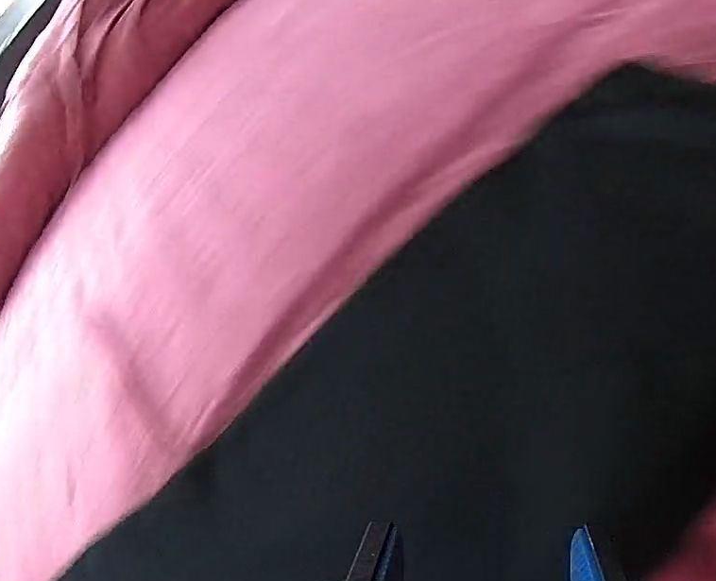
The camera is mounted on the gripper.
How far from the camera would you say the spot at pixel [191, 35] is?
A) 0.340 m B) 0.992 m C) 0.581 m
B

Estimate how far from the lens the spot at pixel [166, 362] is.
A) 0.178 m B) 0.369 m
B

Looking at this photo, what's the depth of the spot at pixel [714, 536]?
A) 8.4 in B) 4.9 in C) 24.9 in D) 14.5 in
B

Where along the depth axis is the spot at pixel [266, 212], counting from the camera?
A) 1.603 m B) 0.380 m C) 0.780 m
B

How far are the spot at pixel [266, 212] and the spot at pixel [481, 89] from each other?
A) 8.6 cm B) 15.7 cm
B

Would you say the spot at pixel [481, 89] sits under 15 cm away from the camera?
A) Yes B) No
B

